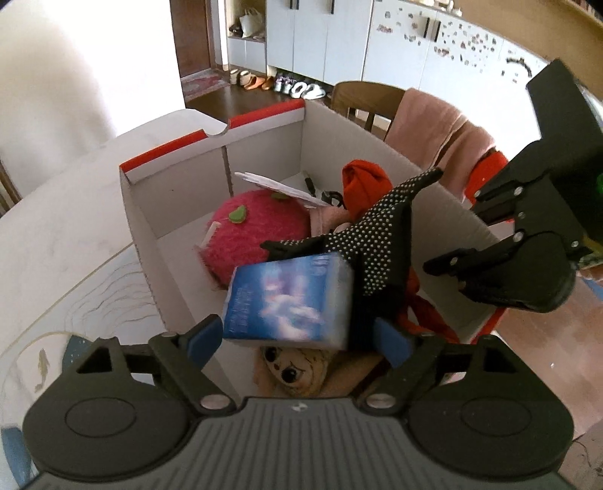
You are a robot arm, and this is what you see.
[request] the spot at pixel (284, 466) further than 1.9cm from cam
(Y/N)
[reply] Y
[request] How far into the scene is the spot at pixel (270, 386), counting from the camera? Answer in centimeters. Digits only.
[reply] 16.9
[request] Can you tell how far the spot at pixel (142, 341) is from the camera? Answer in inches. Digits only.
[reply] 8.9
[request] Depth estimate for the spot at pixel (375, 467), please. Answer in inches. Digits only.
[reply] 1.5
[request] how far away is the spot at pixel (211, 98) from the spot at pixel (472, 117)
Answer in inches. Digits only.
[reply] 79.4
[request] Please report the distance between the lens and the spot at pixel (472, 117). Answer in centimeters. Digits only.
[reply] 126.7
